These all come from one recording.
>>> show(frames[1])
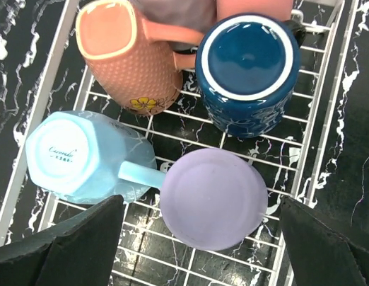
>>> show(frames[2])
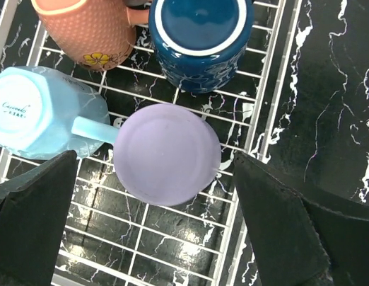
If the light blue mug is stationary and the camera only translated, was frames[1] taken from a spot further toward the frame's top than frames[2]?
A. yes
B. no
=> A
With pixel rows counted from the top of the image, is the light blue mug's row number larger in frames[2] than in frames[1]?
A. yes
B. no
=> B
